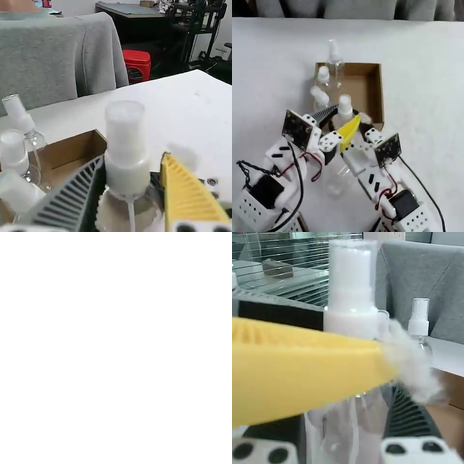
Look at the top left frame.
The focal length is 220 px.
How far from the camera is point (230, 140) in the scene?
1.338 feet

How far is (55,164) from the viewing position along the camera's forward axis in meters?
0.34

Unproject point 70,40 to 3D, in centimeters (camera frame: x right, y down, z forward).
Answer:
(-9.2, -15.5, 45.2)

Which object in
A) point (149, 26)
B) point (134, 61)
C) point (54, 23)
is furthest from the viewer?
point (149, 26)

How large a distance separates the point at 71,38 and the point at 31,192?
364 mm

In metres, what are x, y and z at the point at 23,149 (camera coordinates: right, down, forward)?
(-0.078, 0.028, 0.188)

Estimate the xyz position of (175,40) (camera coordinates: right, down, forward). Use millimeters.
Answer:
(514, -656, 1876)

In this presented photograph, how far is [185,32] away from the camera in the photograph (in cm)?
175.0

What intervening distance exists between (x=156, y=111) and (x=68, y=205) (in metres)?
0.42

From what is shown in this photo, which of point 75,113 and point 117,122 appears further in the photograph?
point 75,113

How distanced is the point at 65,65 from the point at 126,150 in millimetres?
402

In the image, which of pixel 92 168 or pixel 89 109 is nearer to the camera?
pixel 92 168

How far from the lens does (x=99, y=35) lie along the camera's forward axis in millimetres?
491

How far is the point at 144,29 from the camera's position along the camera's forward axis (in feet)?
6.56

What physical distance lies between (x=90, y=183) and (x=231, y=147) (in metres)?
0.37

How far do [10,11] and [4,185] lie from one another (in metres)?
0.40

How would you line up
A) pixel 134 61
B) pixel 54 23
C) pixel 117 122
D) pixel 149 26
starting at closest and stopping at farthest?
pixel 117 122, pixel 54 23, pixel 134 61, pixel 149 26

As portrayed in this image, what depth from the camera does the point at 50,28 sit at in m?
0.42

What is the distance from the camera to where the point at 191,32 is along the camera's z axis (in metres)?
1.71

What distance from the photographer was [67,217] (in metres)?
0.08

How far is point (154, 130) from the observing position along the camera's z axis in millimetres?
425

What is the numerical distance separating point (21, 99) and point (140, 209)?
1.320ft

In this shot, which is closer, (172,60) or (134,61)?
(134,61)
